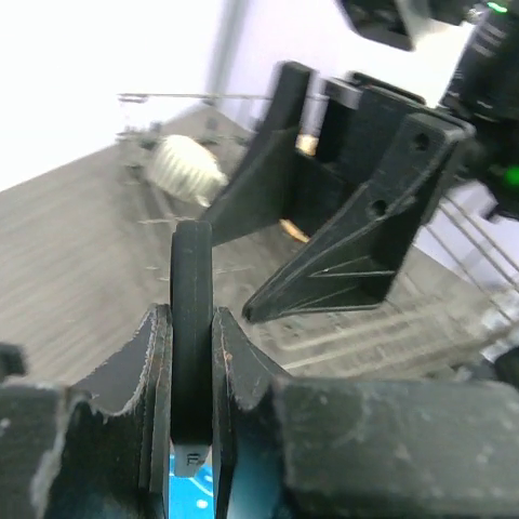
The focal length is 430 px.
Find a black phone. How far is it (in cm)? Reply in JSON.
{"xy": [190, 270], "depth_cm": 13.4}
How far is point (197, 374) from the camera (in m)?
0.12
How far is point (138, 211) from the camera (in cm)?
71.4
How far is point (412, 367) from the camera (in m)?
0.62
